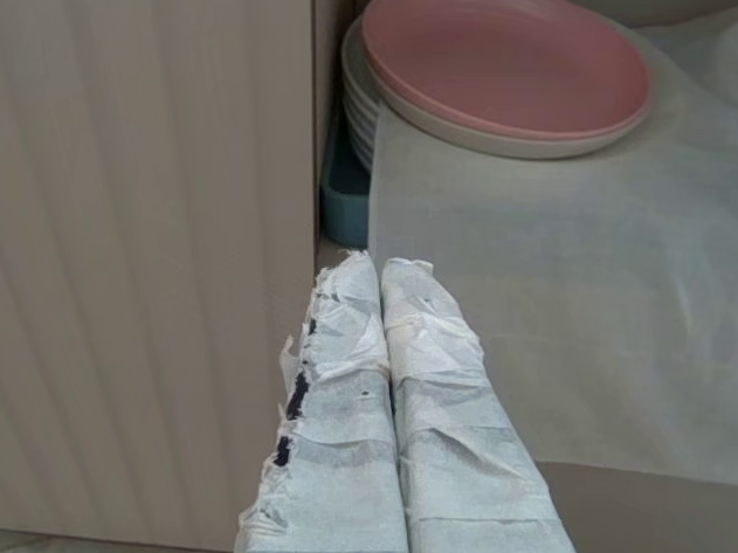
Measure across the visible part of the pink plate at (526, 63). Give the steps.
True span ≈ 19.5 cm
Edge pixels: (362, 28), (648, 90)
Span in pixels = √((648 − 362)² + (90 − 28)²) = 293 px
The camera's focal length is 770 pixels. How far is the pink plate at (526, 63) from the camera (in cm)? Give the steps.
Depth = focal length × true span / span in pixels = 770 × 19.5 / 293 = 51.2 cm
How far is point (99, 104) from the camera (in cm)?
40.4
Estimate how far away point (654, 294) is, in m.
0.48
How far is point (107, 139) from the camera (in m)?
0.42
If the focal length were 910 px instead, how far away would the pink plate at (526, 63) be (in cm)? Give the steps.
Depth = focal length × true span / span in pixels = 910 × 19.5 / 293 = 60.6 cm
